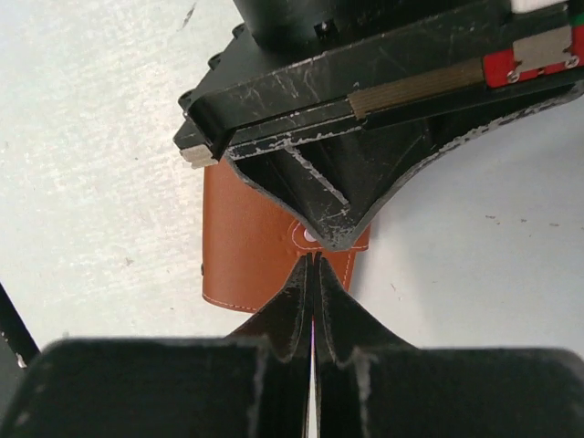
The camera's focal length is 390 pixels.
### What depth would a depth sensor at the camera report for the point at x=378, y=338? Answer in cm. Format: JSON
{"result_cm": 7.4}

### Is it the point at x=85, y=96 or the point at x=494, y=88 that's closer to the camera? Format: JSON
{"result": "point at x=494, y=88"}

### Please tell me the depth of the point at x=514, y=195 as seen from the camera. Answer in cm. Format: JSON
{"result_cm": 18.5}

